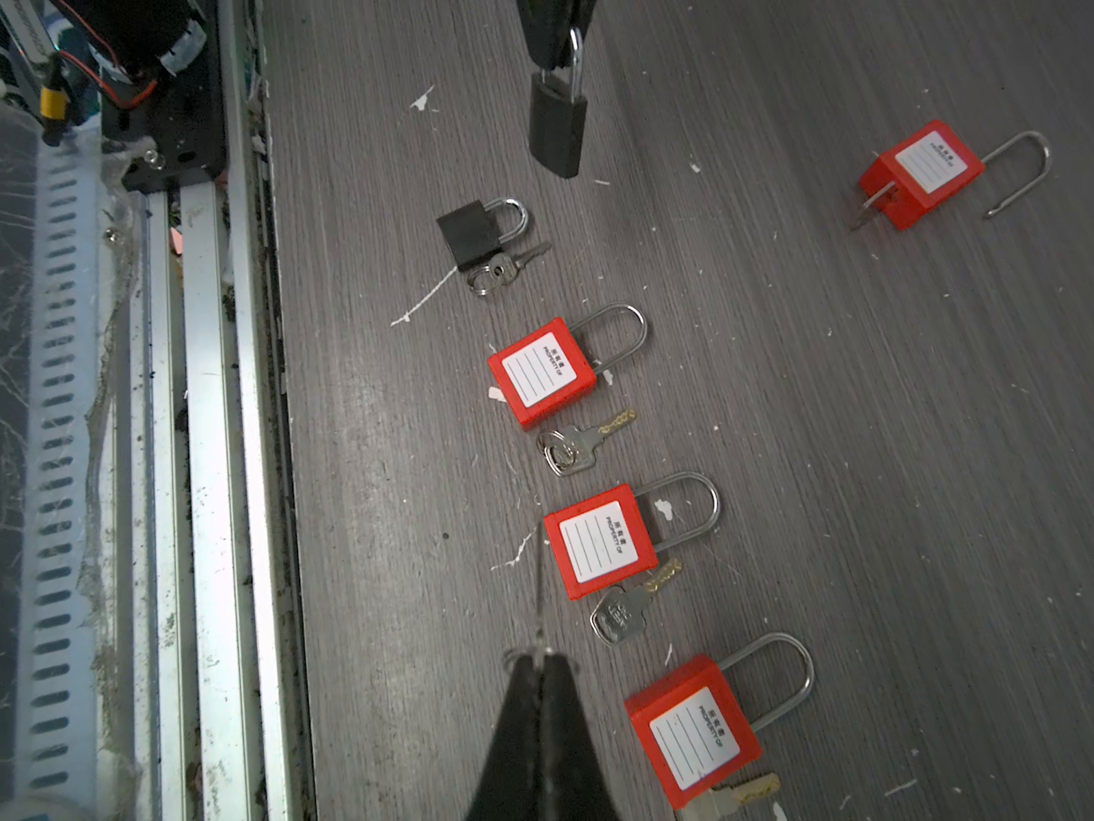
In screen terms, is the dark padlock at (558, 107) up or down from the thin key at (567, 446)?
up

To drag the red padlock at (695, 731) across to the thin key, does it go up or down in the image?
up

